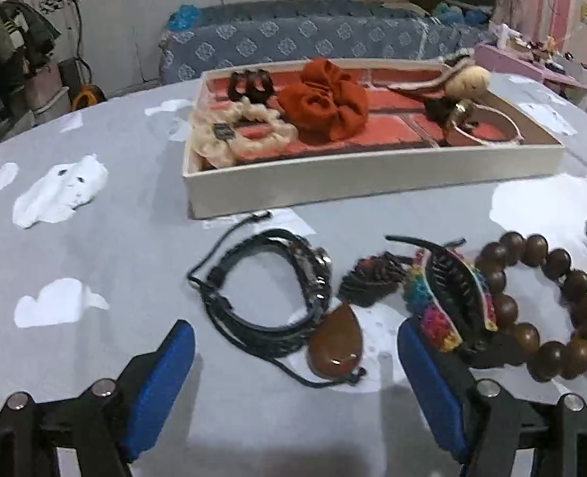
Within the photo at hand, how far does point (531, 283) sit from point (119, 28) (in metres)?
3.51

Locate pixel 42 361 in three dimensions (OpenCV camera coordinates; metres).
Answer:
(-0.134, 0.066, 0.127)

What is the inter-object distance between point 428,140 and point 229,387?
0.858 feet

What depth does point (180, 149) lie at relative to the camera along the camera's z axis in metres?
0.28

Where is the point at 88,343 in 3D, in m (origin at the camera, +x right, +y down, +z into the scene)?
(-0.106, 0.055, 0.139)

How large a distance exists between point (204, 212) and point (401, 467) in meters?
0.18

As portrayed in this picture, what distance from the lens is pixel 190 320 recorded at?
0.15 metres

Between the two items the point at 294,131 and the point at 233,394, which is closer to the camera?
the point at 233,394

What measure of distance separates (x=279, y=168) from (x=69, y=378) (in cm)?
16.6

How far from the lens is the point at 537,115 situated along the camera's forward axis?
341 mm

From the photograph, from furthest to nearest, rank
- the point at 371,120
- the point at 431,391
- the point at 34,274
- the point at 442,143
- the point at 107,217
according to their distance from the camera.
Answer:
the point at 371,120, the point at 442,143, the point at 107,217, the point at 34,274, the point at 431,391

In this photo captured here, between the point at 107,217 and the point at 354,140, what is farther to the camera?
the point at 354,140

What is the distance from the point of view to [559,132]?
1.008ft

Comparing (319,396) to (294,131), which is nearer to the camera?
(319,396)

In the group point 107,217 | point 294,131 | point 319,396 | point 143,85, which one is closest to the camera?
point 319,396

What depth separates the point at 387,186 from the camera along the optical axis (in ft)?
0.70

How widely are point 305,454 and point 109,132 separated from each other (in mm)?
357

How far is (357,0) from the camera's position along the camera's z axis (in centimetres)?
275.7

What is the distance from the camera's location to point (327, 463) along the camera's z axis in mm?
103

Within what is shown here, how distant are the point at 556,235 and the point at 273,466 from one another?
0.24 m

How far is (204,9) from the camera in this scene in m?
2.38

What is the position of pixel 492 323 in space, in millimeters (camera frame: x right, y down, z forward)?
(88, 38, 122)

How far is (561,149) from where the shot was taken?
219 mm
